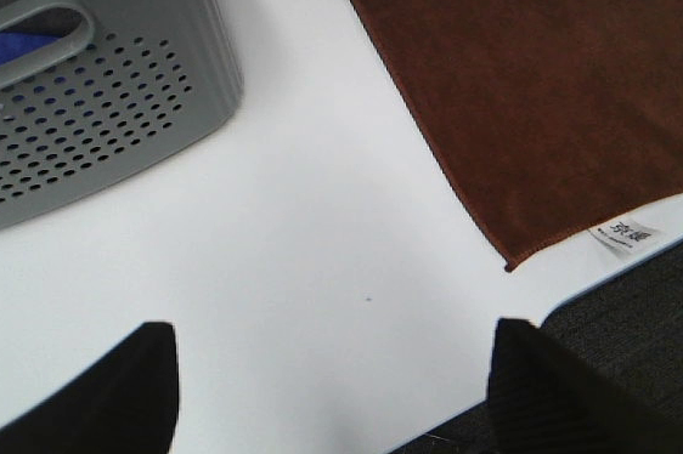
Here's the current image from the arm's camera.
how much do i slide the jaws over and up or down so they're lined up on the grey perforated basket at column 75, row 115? 12.9 cm left, 0.5 cm up
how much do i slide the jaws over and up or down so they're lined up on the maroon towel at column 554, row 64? 15.1 cm right, 1.8 cm up
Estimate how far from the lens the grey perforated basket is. 31.2 cm
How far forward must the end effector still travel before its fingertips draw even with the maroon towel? 29.9 cm
